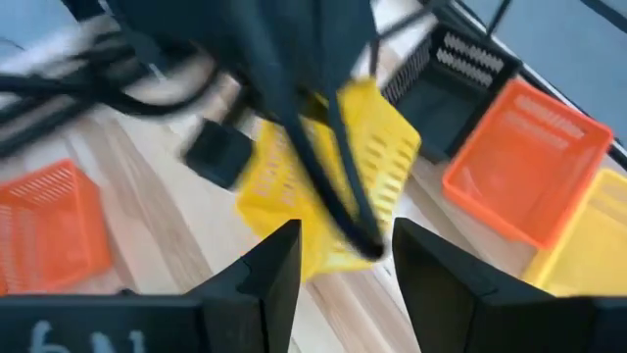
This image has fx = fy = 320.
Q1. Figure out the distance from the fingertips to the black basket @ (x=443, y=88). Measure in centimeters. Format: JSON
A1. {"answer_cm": 37.0}

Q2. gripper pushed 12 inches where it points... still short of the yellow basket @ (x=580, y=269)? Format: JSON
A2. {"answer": false}

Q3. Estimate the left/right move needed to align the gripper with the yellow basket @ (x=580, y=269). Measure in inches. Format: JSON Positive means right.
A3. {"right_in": 10.7}

